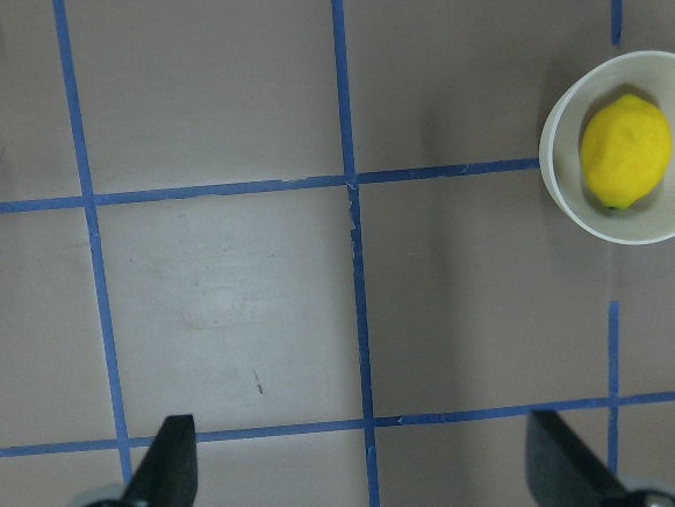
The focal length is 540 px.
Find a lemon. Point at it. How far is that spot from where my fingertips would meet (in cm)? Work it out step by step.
Where the fingertips would meet: pixel (357, 423), depth ≈ 16.0 cm
Lemon: pixel (626, 143), depth ≈ 43.0 cm
Ahead = object depth − fingertip depth = 43.0 − 16.0 = 27.0 cm
Right of the fingertips ≈ 23.6 cm
Down from the fingertips ≈ -12.7 cm
Distance = √(ahead² + right² + down²) = √(27.0² + 23.6² + (-12.7)²) = 38.0 cm
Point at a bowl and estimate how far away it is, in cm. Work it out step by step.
Position in the image: (652, 76)
Edges: (611, 59), (611, 241)
Size in the image = 241 − 59 = 182 px
True size ≈ 14.2 cm
Depth = focal length × true size / size in the image = 540 × 14.2 / 182 = 42.1 cm
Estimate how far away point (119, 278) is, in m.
0.499
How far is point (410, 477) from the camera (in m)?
0.535
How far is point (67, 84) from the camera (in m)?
0.472
